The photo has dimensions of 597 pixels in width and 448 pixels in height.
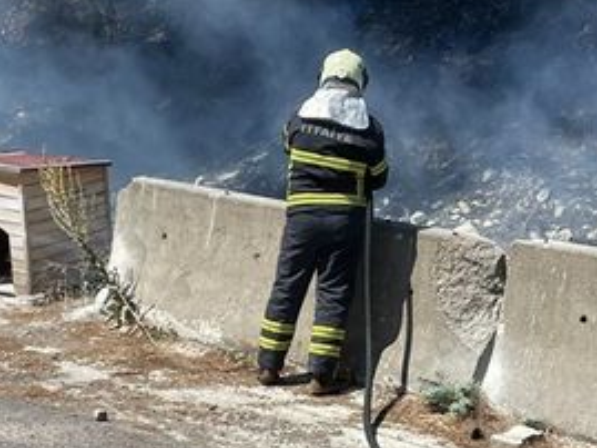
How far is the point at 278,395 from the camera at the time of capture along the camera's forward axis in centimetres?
771

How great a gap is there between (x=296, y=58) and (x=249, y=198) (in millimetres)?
6014

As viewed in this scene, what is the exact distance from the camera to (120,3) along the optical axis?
16.9 m

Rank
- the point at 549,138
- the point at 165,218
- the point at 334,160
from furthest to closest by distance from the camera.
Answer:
the point at 549,138, the point at 165,218, the point at 334,160

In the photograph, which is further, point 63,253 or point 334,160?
point 63,253

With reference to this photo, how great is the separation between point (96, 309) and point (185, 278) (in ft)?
2.61

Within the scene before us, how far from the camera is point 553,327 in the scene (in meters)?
6.94

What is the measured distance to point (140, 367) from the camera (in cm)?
829

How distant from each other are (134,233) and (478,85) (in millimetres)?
4271

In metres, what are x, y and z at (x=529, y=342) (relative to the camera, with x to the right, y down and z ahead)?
(1.12, 0.58, 7.07)

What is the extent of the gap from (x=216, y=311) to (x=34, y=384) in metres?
1.29

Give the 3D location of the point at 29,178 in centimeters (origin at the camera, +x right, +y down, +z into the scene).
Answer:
(-178, -30, 962)

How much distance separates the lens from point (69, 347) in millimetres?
8738

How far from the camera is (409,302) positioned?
7.66 m

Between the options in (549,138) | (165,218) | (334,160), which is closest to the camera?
(334,160)

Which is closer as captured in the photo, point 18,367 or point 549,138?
point 18,367

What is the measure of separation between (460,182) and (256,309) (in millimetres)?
3352

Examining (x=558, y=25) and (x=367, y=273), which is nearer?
(x=367, y=273)

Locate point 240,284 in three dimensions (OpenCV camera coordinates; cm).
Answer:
(-34, 36, 853)

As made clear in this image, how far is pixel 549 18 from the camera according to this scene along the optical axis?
1302 cm

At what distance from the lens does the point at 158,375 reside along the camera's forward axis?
8.10 metres

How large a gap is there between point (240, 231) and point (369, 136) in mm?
1232

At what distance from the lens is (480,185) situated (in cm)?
1115
